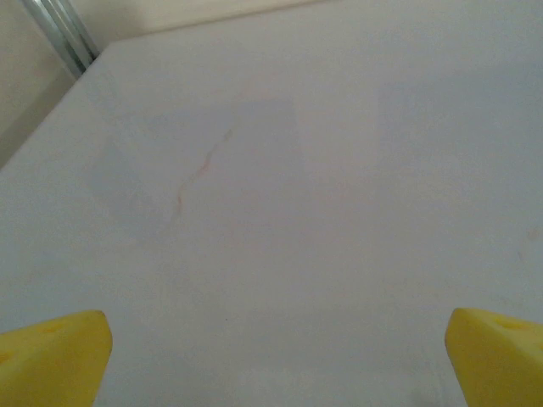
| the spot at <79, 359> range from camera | 3.2 in |
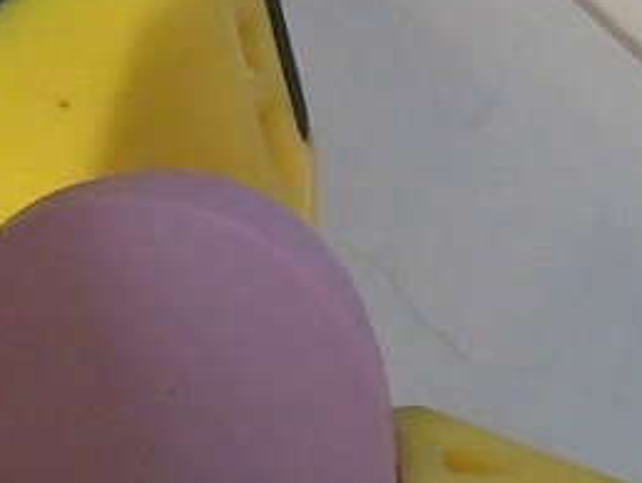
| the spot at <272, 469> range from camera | 2.9 in |
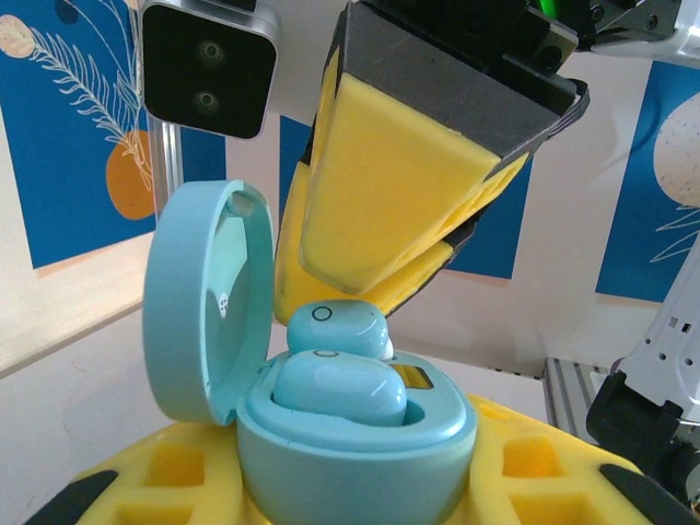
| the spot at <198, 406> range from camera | 2.4 in |
